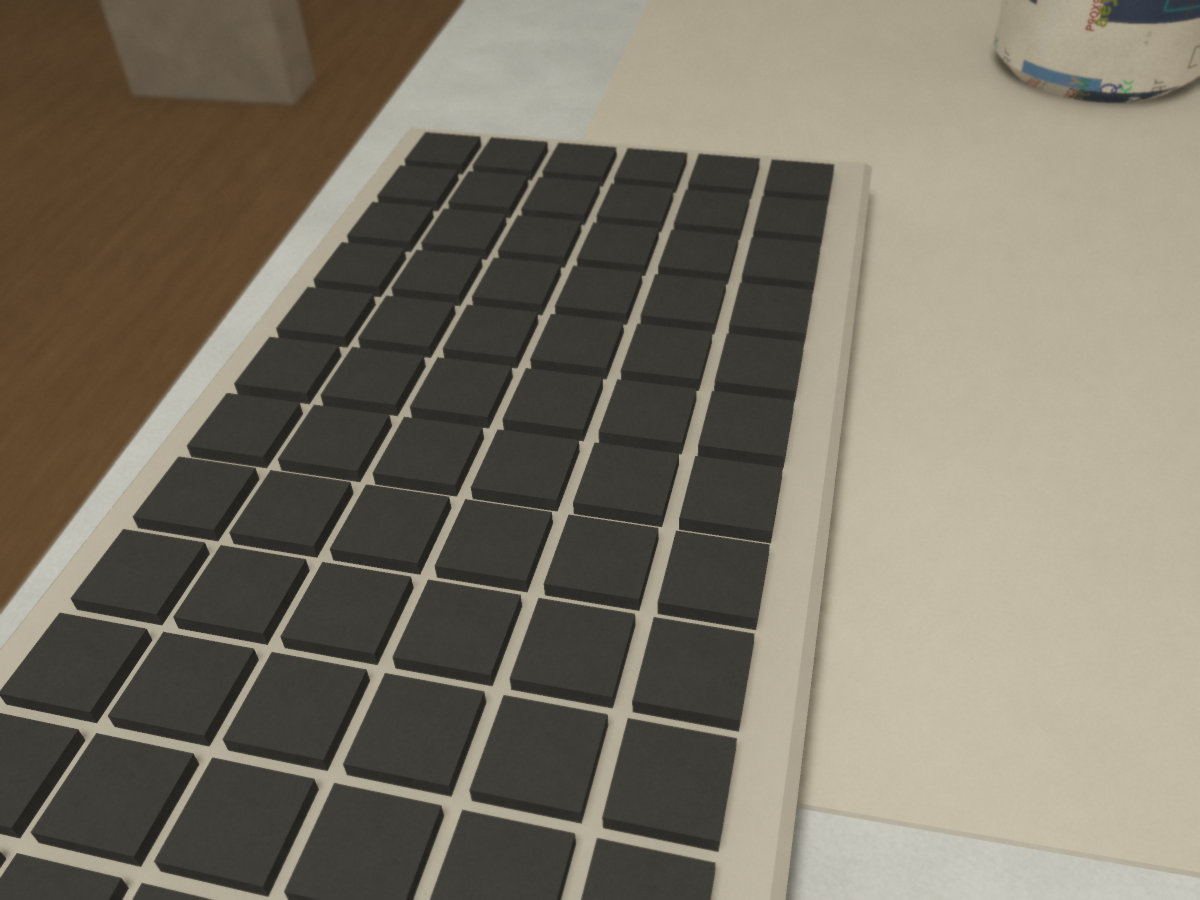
The scene depth at the keyboard at pixel (467, 554) is 18.3 cm.
Measured from the camera, point (103, 660) is 16.9 cm away.
Of point (33, 390) and point (287, 608), the camera is closer to point (287, 608).
Of the two, point (837, 501) and point (35, 271), the one nearest the camera is point (837, 501).
